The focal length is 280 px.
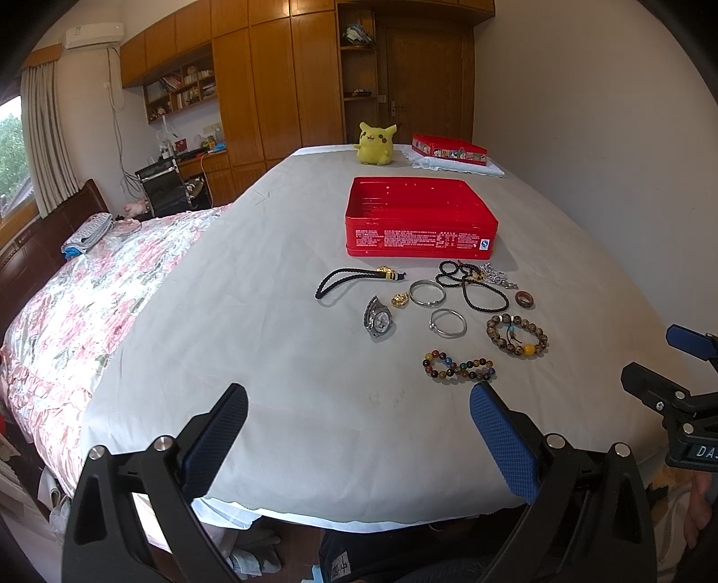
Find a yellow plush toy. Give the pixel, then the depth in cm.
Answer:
[375, 143], 81.5 cm

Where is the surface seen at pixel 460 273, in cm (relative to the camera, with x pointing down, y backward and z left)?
(-4.8, -39.8, -15.3)

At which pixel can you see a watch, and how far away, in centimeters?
(379, 317), 32.3 centimeters

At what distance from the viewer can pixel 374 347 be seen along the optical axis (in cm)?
30.2

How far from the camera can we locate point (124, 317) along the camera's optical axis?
33.82 inches

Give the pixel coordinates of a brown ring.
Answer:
[524,299]

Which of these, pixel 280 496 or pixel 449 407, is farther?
pixel 449 407

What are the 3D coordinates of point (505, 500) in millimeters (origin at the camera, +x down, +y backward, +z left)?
(176, -175, -131)

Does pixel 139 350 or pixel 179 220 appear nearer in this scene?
pixel 139 350

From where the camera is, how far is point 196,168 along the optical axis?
2126 mm

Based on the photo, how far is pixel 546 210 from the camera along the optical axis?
61.4cm

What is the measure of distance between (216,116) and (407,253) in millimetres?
3221

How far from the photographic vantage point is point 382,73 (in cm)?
197.0

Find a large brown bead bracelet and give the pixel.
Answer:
(516,335)

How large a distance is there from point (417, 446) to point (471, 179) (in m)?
0.841

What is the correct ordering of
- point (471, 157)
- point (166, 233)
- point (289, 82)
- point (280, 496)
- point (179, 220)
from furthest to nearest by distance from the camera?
point (289, 82) → point (179, 220) → point (166, 233) → point (471, 157) → point (280, 496)

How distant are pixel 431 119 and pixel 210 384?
305.1 cm

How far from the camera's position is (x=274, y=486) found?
19.5 cm

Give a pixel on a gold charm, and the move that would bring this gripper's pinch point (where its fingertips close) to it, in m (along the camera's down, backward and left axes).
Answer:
(385,271), offset (-0.085, -0.271, -0.038)

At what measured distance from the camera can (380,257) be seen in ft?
1.434

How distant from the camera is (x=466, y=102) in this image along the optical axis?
7.073ft

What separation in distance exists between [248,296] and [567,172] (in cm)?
165.3

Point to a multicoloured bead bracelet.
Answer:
(457,366)
